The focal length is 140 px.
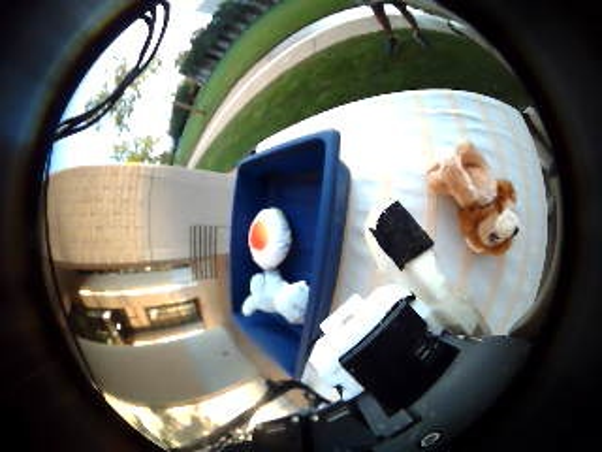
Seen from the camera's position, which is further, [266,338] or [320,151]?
[266,338]

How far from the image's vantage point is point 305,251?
11.09 inches

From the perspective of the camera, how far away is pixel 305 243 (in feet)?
0.93

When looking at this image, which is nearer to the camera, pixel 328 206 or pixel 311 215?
pixel 328 206

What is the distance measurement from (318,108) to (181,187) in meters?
1.48

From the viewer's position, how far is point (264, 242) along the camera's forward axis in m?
0.26

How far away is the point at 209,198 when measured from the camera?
1232 millimetres

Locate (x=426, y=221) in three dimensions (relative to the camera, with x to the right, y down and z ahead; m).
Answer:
(0.170, -0.001, 0.151)

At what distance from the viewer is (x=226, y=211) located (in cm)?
136.5

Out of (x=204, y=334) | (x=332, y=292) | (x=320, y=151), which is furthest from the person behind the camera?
(x=204, y=334)

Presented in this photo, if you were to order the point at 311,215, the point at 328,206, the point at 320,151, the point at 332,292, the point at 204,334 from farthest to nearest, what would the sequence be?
1. the point at 204,334
2. the point at 311,215
3. the point at 332,292
4. the point at 320,151
5. the point at 328,206

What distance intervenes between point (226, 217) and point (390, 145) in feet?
4.87

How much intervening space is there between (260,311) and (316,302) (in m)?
0.28

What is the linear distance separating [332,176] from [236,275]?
0.31 meters

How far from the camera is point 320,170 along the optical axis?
258 millimetres

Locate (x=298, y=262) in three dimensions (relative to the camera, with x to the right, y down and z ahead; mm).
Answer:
(-4, 85, 293)

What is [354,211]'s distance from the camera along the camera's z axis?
223mm

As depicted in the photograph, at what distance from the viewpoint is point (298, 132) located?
0.31 m

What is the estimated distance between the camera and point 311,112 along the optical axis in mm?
1188

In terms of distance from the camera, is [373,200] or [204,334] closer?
[373,200]

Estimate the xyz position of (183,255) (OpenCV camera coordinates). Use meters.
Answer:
(-1.052, 0.297, 1.038)

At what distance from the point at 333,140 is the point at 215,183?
1464 mm

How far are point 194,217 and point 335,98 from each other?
5.533 feet
